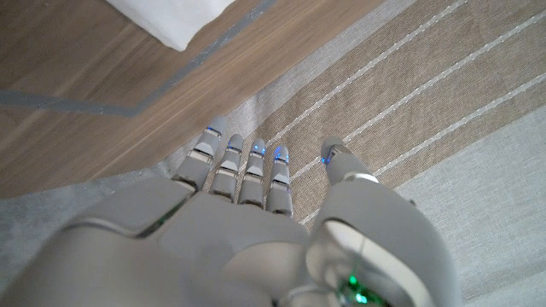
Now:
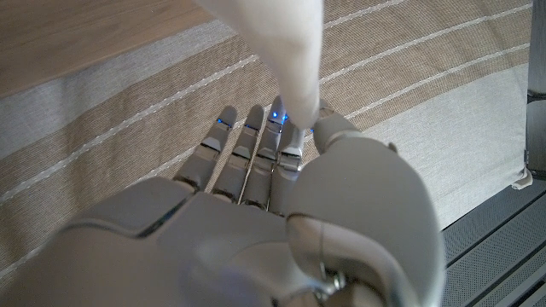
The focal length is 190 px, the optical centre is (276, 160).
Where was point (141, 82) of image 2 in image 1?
[308, 84]
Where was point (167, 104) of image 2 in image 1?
[328, 98]
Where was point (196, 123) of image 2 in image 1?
[353, 111]
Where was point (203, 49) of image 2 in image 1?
[359, 42]
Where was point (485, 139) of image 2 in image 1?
out of view
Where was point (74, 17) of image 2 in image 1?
[297, 36]
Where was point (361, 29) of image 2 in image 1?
out of view
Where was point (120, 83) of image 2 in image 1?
[293, 88]
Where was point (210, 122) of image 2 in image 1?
[365, 109]
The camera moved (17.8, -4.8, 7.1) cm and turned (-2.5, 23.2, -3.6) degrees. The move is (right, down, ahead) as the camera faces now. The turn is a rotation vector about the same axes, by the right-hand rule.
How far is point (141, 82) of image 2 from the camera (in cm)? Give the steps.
Same point in image 1: (308, 84)
Lens distortion: small, but non-square pixels can throw off triangulation
Estimated depth ≈ 39.0 cm
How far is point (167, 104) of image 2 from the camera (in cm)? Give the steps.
Same point in image 1: (328, 98)
Lens distortion: small
With the camera's turn undone = (328, 98) rotated by (2.5, -23.2, 3.6) degrees = (254, 92)
Disparity in x = 254 − 167 = 87 px
Pixels from centre = 254 − 276 = -22 px
Depth = (focal length × move right − pixels from centre × move ahead) / disparity = (190 × 17.8 − (-22) × 7.1) / 87 = (3382 − (-156.2)) / 87 = 3538.2 / 87 = 40.7 cm
